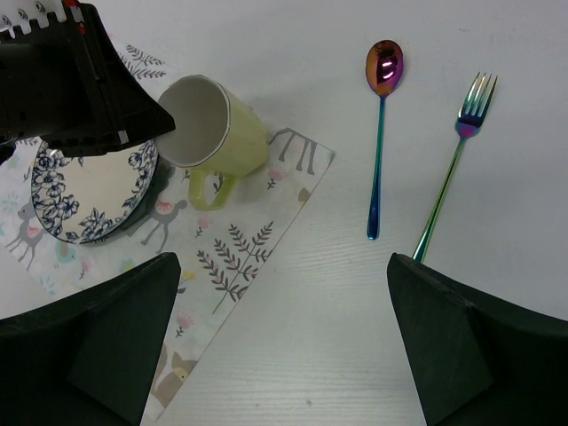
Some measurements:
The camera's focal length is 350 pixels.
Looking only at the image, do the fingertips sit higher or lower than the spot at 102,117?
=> In the image, the fingertips appear lower than the spot at 102,117.
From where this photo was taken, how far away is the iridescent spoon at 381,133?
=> 36.2 cm or so.
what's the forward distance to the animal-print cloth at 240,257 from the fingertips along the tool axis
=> Approx. 13.1 cm.
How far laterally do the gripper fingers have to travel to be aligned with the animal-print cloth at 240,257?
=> Best guess: 4.5 cm left.
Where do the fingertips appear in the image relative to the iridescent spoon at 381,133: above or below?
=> The fingertips appear below the iridescent spoon at 381,133 in the image.
